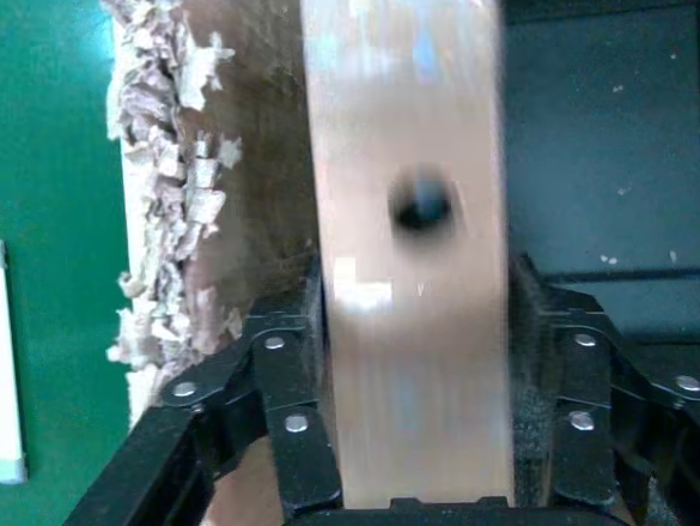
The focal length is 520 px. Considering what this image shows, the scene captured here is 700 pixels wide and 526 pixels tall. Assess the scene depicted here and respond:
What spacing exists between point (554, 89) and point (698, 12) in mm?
103

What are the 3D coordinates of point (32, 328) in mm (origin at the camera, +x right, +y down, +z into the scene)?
(-565, 118, 964)

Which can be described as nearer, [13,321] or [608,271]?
[608,271]

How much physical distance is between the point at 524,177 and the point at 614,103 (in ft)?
0.253

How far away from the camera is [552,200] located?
35.9 cm

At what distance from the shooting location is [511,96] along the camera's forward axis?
0.357 metres

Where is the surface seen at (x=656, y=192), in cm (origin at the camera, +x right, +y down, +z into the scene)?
(21.1, -4.9, 34.4)

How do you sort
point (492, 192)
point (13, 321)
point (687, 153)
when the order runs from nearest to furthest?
point (492, 192), point (687, 153), point (13, 321)

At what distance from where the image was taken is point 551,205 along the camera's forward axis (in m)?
0.359

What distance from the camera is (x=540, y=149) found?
35.7 cm

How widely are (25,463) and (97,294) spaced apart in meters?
0.374

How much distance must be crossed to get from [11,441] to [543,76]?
109.8cm

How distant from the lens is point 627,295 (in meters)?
0.325

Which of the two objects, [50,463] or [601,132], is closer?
[601,132]

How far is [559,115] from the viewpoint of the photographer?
0.352 m

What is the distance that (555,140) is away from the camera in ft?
1.162

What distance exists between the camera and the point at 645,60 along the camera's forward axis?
1.103 ft

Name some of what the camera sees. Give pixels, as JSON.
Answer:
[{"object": "box", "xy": [409, 127]}]
